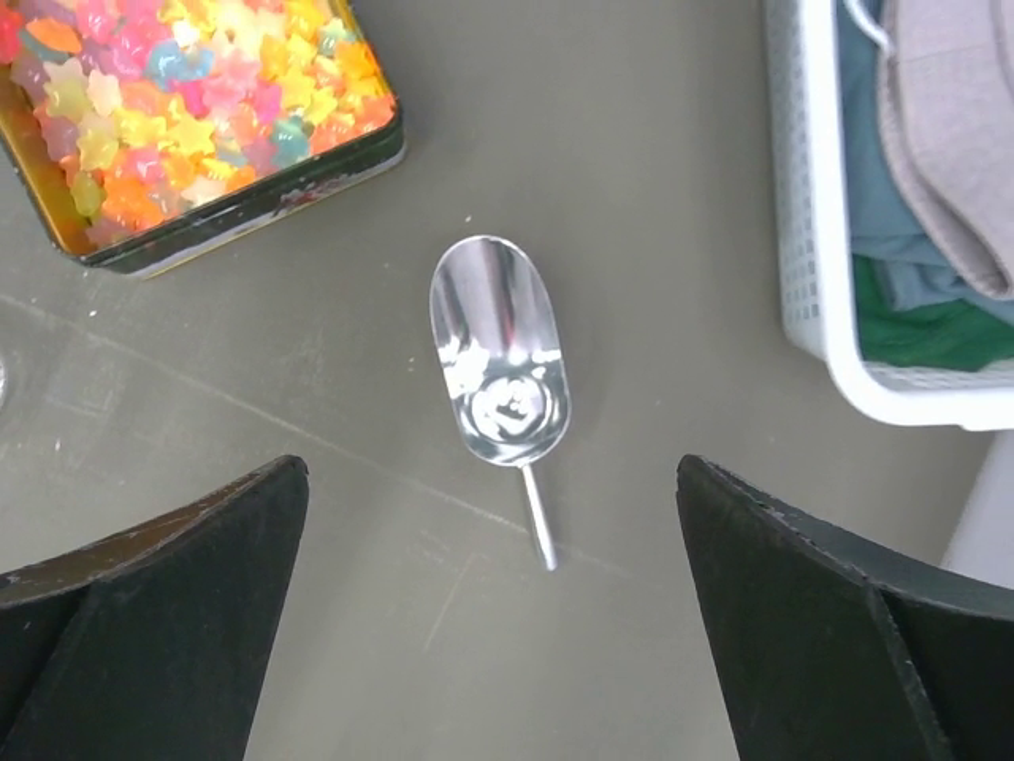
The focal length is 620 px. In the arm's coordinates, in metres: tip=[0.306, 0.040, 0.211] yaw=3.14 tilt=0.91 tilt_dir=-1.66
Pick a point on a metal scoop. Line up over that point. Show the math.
Metal scoop: pixel (491, 309)
Where the gripper would land: (458, 435)
Gap right in the image ≈ 0.015 m
Gap up in the image ≈ 0.062 m
Image right, in the arm's axes = (cos(yaw), sin(yaw)) = (cos(3.14), sin(3.14)) = (-1.000, 0.002)
Image up, in the arm's axes = (-sin(yaw), cos(yaw)) = (-0.002, -1.000)
Move = gap right · image right + gap up · image up = 0.015 · (-1.000, 0.002) + 0.062 · (-0.002, -1.000) = (-0.015, -0.062) m
Target = tip + move = (0.306, 0.040) + (-0.015, -0.062) = (0.291, -0.022) m
Length of the move = √((-0.015)² + (-0.062)²) = 0.064 m
Already lined up (within 0.02 m)? 0.064 ≥ 0.02, so no
